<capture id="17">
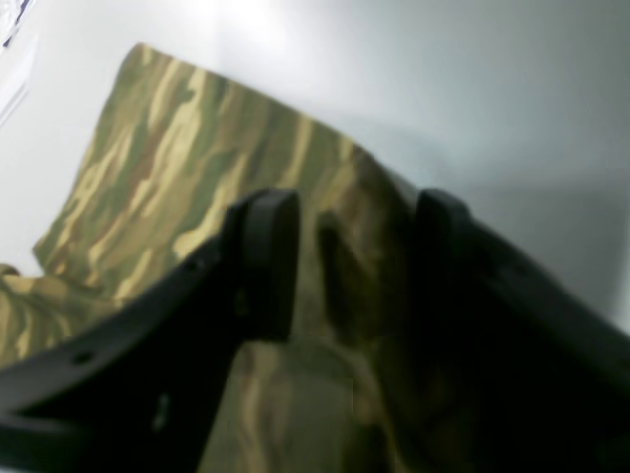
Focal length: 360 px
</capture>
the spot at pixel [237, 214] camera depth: 8.9 centimeters.
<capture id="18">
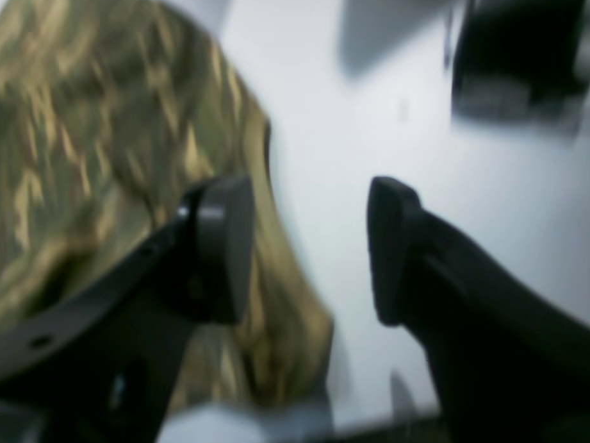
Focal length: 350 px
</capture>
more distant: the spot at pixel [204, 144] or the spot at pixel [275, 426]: The spot at pixel [204, 144].
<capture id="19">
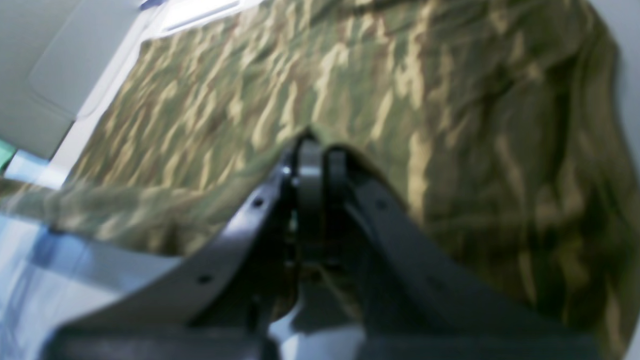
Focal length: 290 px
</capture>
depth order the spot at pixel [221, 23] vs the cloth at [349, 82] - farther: The spot at pixel [221, 23].
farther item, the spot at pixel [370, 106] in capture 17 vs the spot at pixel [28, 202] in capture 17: The spot at pixel [28, 202] in capture 17.
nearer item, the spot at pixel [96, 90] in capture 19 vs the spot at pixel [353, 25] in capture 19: The spot at pixel [353, 25] in capture 19.
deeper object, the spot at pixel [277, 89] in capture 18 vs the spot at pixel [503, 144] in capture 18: The spot at pixel [277, 89] in capture 18.
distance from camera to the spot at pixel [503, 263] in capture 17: 7.3 centimeters.
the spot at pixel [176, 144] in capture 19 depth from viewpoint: 41.1 centimeters.
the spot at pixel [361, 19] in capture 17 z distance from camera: 15.1 centimeters.
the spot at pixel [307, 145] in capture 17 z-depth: 14.4 centimeters.
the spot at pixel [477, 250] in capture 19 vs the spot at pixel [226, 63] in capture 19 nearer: The spot at pixel [477, 250] in capture 19.
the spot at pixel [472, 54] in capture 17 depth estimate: 11.8 centimeters.
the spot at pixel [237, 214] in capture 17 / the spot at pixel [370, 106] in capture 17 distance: 7.7 centimeters.
